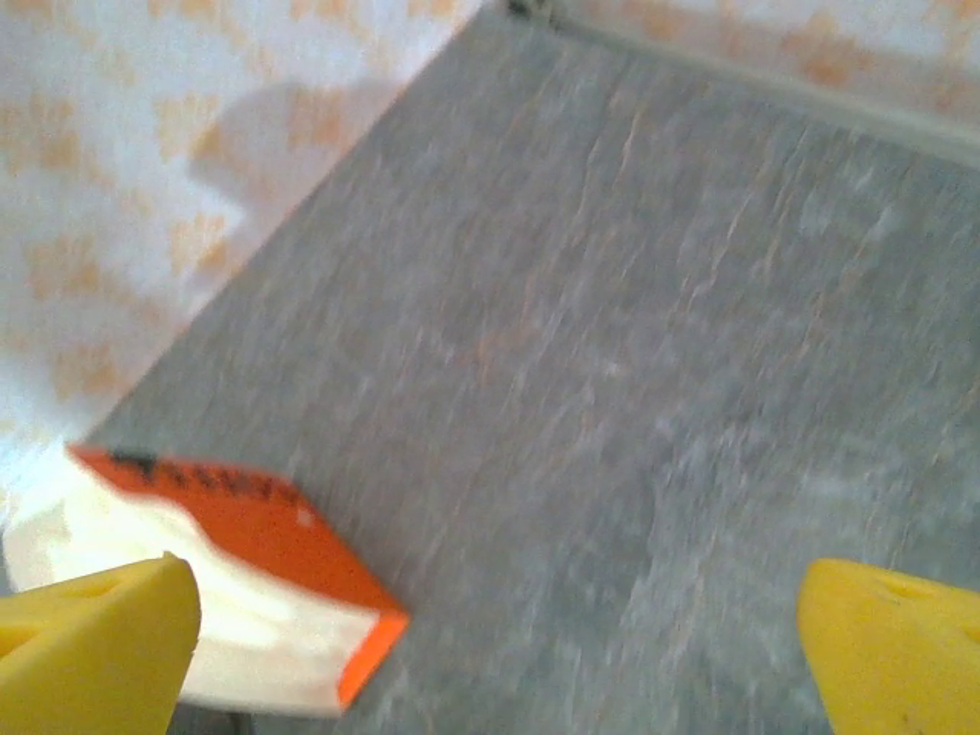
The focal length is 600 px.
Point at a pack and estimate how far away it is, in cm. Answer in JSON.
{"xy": [230, 590], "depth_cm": 24.2}
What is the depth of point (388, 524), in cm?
32.4
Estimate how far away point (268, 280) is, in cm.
48.2
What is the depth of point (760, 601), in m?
0.226
